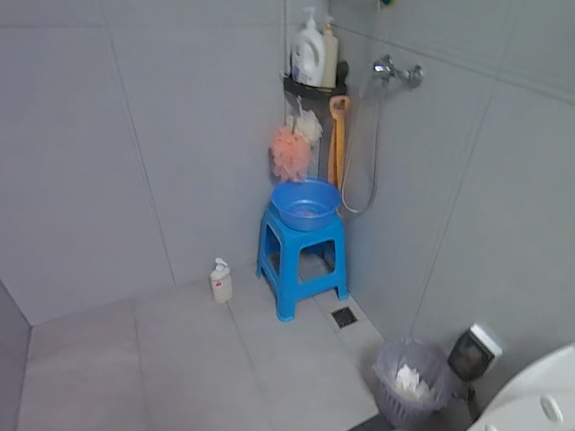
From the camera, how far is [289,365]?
154.8cm

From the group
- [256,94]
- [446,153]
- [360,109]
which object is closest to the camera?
[446,153]

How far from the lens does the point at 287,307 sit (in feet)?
5.739

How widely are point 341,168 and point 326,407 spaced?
99.9cm

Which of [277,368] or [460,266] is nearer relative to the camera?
[460,266]

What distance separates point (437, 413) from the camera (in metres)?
1.208

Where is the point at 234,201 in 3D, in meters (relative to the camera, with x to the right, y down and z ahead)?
(-0.273, -0.076, 1.889)

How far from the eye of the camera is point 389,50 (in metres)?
1.138

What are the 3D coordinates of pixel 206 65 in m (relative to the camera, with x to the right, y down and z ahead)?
(-0.343, -0.652, 1.558)

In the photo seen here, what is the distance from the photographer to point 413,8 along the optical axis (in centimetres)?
99.1

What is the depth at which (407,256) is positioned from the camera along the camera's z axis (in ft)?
4.374

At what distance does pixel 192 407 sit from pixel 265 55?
4.872 ft

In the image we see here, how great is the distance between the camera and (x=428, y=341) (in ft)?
4.100

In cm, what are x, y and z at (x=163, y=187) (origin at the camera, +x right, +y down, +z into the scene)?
(-59.7, -13.7, 176.8)

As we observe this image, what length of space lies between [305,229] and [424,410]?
84.8 cm

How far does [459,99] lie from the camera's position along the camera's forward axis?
2.938ft

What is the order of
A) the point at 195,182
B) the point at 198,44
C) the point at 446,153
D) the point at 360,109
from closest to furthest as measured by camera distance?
1. the point at 446,153
2. the point at 360,109
3. the point at 198,44
4. the point at 195,182

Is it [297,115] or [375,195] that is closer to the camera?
[375,195]

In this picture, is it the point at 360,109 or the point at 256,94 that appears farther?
the point at 256,94

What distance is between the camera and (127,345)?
1562mm

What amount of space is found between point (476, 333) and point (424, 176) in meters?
0.518

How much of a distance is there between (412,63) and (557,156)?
0.515m

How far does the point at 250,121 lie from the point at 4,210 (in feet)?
3.577
